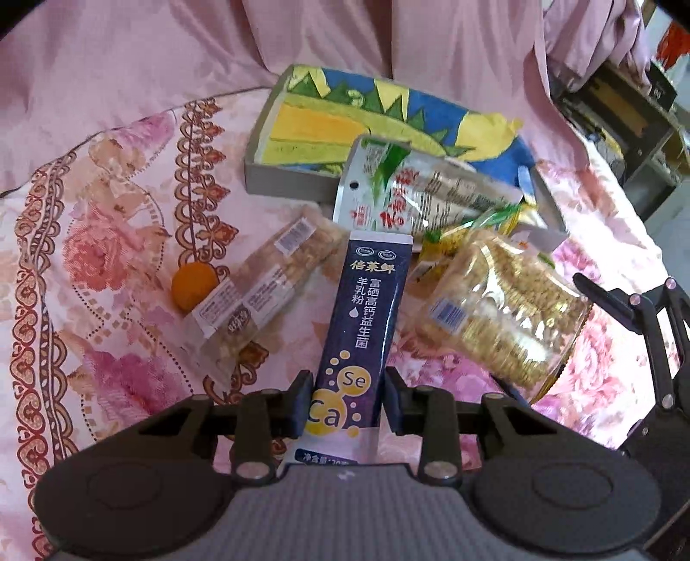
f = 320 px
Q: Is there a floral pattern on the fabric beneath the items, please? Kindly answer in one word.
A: Yes
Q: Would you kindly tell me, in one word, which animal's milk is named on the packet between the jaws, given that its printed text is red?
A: White
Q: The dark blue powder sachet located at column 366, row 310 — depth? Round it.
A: 6 inches
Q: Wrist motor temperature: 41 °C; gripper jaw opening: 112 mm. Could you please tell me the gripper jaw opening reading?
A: 112 mm
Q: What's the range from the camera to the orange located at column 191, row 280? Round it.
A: 8 inches
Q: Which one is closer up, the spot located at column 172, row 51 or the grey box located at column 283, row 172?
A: the grey box
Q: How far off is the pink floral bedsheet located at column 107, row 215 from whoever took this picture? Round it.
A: 8 inches
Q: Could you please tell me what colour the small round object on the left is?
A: The small round object is orange.
